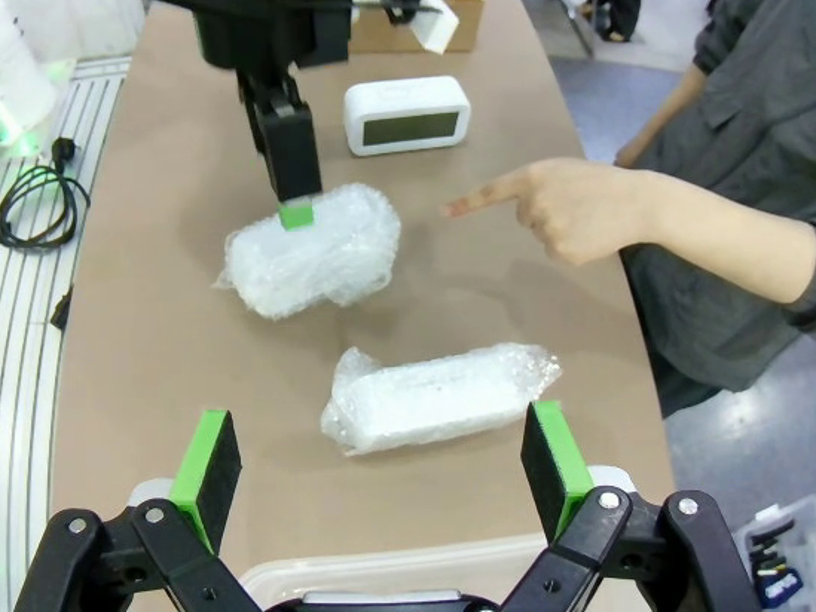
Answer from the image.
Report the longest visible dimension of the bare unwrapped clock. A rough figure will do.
6 in
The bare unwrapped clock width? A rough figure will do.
3 in
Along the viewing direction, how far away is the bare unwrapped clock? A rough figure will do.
22 in
